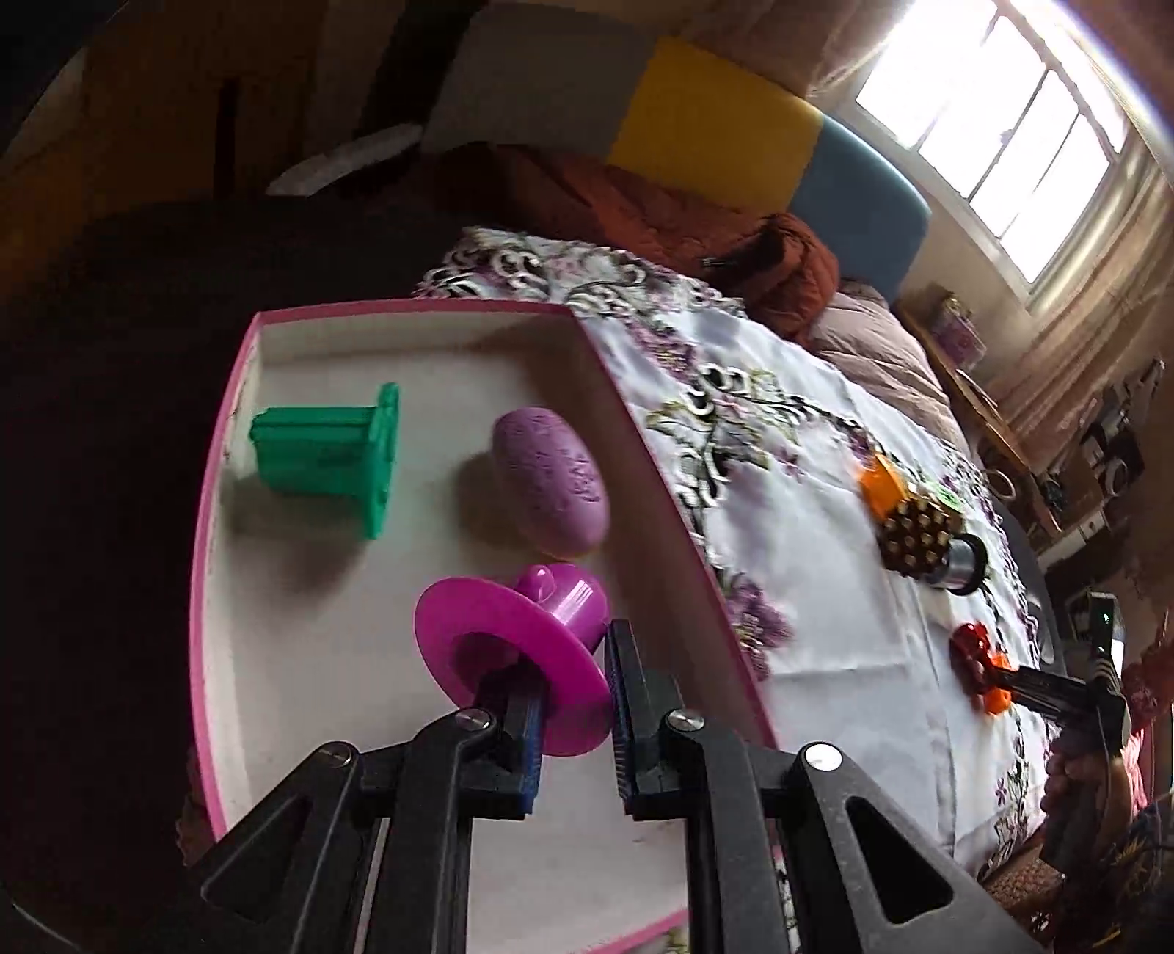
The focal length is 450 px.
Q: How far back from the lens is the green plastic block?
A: Depth: 5.9 inches.
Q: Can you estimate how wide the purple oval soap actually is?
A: 1.6 inches, roughly.
